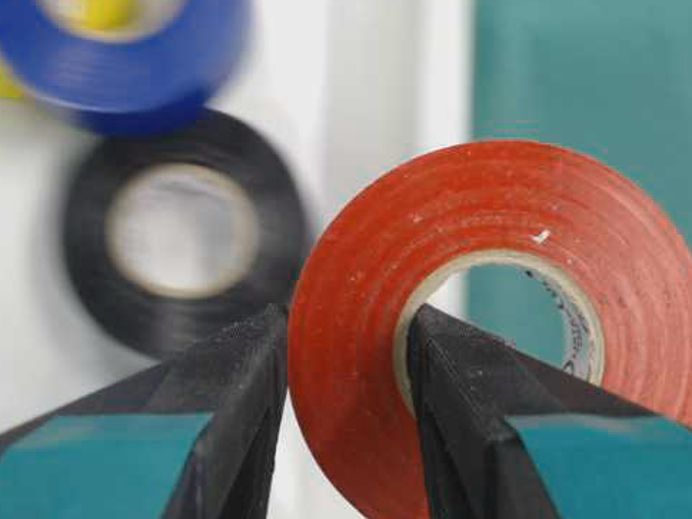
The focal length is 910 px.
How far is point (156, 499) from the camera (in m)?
0.079
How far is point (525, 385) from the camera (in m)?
0.104
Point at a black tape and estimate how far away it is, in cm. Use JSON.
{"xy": [147, 320], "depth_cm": 23.9}
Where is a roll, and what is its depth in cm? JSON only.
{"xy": [185, 225], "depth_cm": 26.2}
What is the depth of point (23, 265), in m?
0.265
